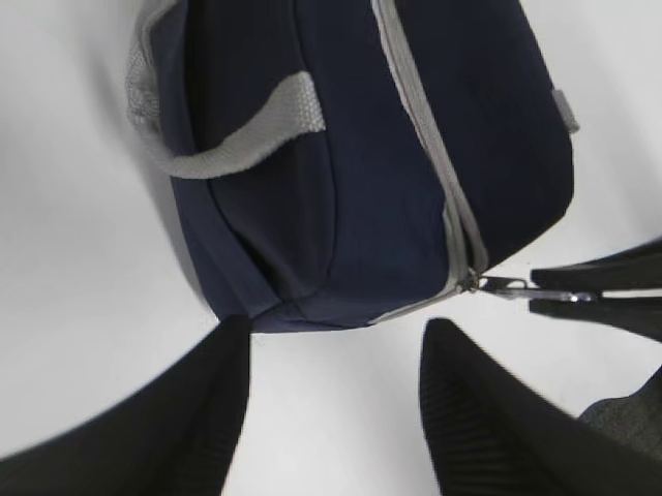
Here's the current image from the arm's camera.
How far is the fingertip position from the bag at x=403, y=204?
83 mm
